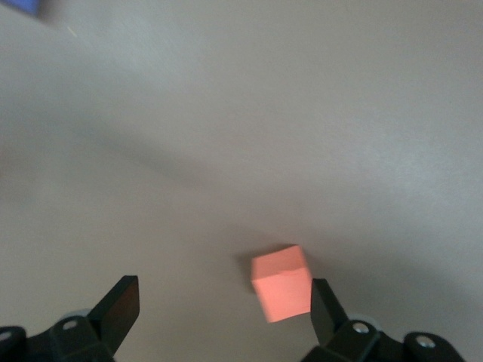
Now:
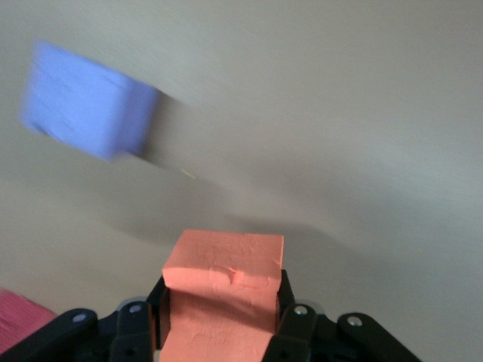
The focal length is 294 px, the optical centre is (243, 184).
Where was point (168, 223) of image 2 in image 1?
[61, 73]
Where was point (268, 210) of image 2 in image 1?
[133, 60]
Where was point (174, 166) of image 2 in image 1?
[62, 26]
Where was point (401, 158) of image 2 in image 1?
[225, 16]
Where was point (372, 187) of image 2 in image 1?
[206, 40]
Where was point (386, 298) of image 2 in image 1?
[227, 132]
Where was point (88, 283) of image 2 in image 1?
[3, 126]
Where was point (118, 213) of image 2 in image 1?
[23, 65]
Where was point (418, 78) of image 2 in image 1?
out of view
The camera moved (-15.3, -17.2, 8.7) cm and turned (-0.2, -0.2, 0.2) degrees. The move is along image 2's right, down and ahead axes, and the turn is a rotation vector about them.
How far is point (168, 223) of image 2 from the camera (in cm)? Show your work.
Match in image 1: (61, 73)
Lens distortion: small
Corrected for the turn = (61, 73) rotated by (0.2, 0.2, -0.2) degrees = (62, 73)
Disparity in y = 73 − 223 = -150 px
Pixels from centre = 73 − 184 = -111 px
Depth = (focal length × move down − pixels from centre × move ahead) / disparity = (294 × (-17.2) − (-111) × 8.7) / (-150) = (-5056.8 − (-965.7)) / (-150) = -4091.1 / (-150) = 27.3 cm
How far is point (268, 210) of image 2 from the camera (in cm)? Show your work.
Match in image 1: (133, 60)
Lens distortion: small
Corrected for the turn = (133, 60) rotated by (0.2, 0.2, -0.2) degrees = (134, 59)
Disparity in y = 59 − 210 = -151 px
Pixels from centre = 59 − 184 = -125 px
Depth = (focal length × move down − pixels from centre × move ahead) / disparity = (294 × (-17.2) − (-125) × 8.7) / (-151) = (-5056.8 − (-1087.5)) / (-151) = -3969.3 / (-151) = 26.3 cm
